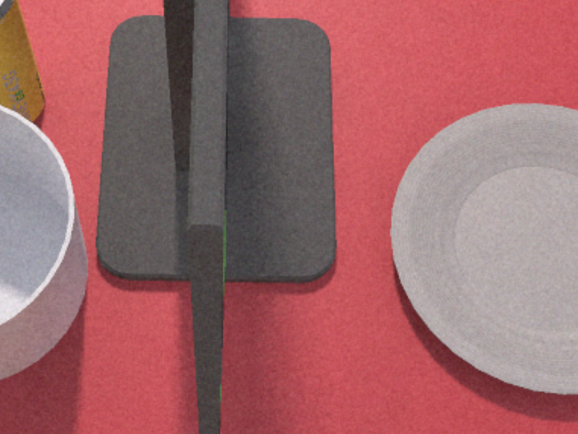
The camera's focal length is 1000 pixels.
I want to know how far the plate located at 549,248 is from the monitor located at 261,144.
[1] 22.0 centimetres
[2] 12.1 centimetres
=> [1] 22.0 centimetres
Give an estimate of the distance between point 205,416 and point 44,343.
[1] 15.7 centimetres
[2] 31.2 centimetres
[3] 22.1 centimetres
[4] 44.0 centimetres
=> [2] 31.2 centimetres
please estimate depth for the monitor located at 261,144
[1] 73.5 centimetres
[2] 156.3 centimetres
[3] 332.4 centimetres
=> [1] 73.5 centimetres
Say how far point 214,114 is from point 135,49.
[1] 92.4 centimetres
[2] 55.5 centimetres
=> [2] 55.5 centimetres
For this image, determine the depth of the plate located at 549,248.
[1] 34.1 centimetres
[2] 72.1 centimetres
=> [2] 72.1 centimetres
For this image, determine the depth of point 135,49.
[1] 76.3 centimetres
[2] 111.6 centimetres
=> [1] 76.3 centimetres
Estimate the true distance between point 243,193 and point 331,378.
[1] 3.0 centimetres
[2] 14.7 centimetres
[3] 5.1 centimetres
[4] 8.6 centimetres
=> [2] 14.7 centimetres
